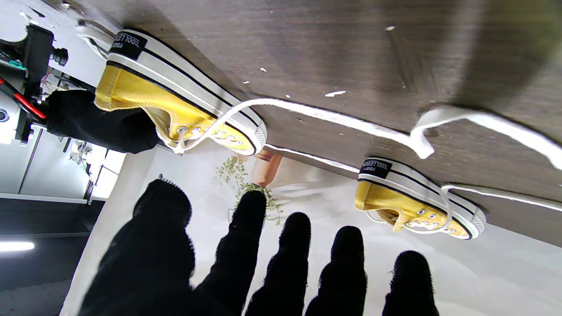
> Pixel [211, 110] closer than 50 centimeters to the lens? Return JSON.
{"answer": true}
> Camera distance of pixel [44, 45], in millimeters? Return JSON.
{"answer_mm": 209}
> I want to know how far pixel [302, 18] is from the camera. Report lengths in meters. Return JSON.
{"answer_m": 0.102}
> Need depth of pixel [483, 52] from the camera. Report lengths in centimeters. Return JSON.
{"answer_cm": 8.3}
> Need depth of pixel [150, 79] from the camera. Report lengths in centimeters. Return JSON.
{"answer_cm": 19.0}
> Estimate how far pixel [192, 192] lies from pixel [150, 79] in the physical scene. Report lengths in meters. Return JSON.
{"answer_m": 0.674}
